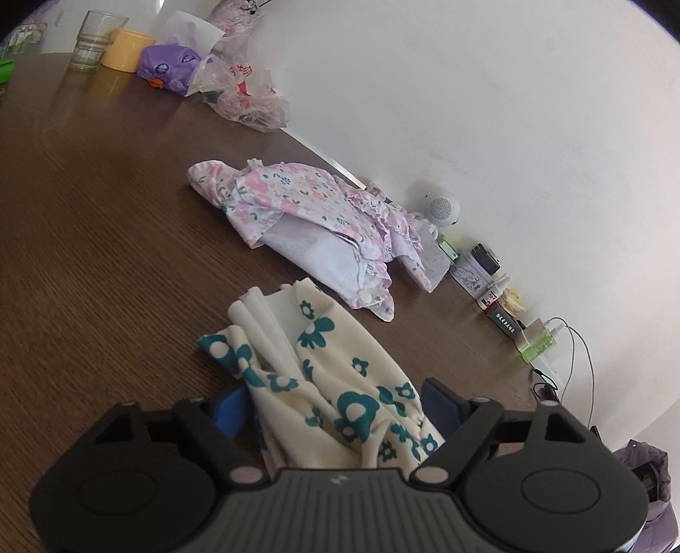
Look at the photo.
Any idea how far the plastic bag seen at <242, 98> is from the surface at <435, 146> in centimeters? Return JSON.
=> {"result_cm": 42.4}
Estimate the true distance between the surface at <379, 124> and the surface at <359, 278>. Answer in centimeters. Return JSON.
=> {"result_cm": 51.2}
distance camera the surface at <398, 231>
Answer in centimeters. Return JSON.
=> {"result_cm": 39.6}
What distance separates the surface at <220, 261> from the camera in centimeters? Return JSON.
=> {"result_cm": 22.0}
What is the distance between the camera and the plastic bag seen at <242, 98> in centimeters? Return JSON.
=> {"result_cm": 47.7}
